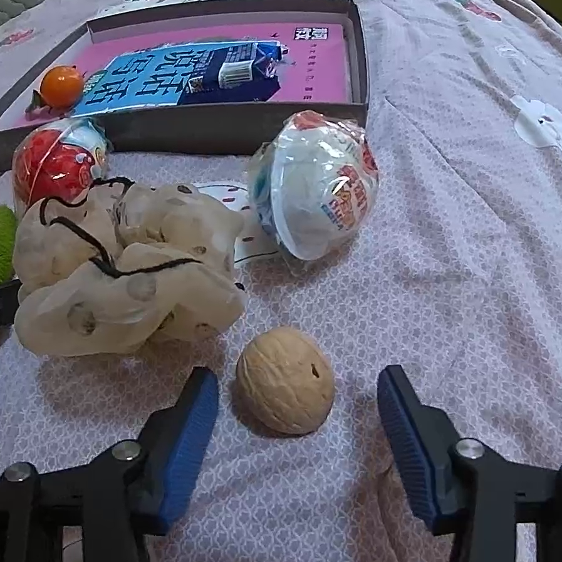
### Give your best guess for how wide the walnut is.
2.9 cm

### For the bedsheet at (552, 286) and the walnut, whose distance to the camera is larger?
the bedsheet

### In three-dimensional space, how far apart are the walnut at (284, 373) and the bedsheet at (552, 286)?
12.7 cm

